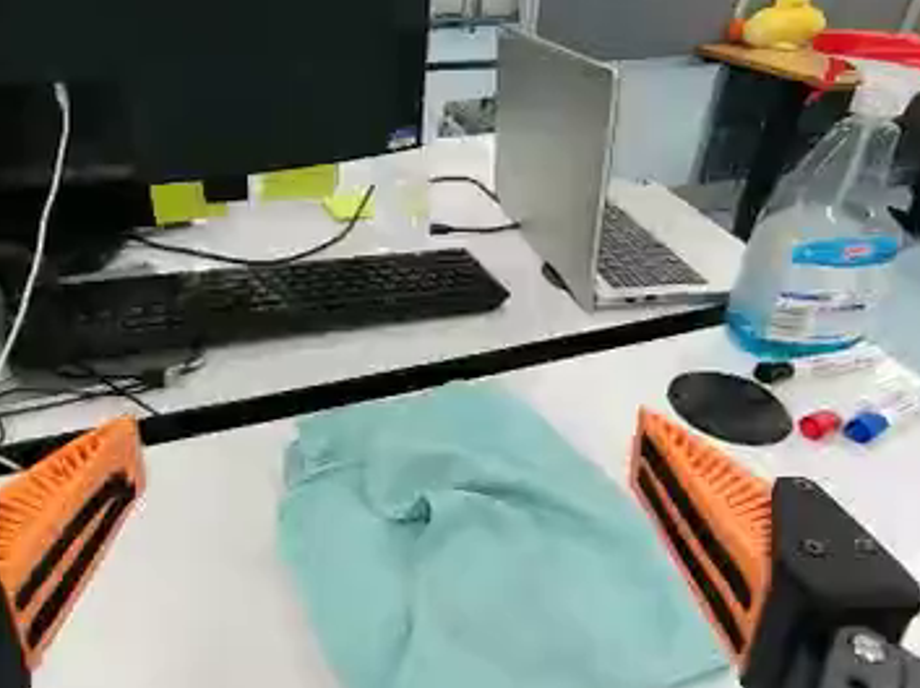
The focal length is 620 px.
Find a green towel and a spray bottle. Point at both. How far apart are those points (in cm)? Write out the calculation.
Green towel: at (496, 595), depth ~ 32.9 cm
Spray bottle: at (809, 293), depth ~ 51.5 cm
Difference in the image plane ~ 33.7 cm
Depth difference = 51.5 - 32.9 = 18.6 cm
Distance = sqrt(difference in the image plane**2 + depth difference**2) = sqrt(33.7**2 + 18.6**2) = 38.5 cm
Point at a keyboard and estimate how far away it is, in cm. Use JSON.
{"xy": [108, 319], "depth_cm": 54.8}
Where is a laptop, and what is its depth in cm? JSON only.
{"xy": [624, 241], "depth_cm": 70.8}
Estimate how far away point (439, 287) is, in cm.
60.7
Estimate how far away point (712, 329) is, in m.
0.595
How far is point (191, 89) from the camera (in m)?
0.502
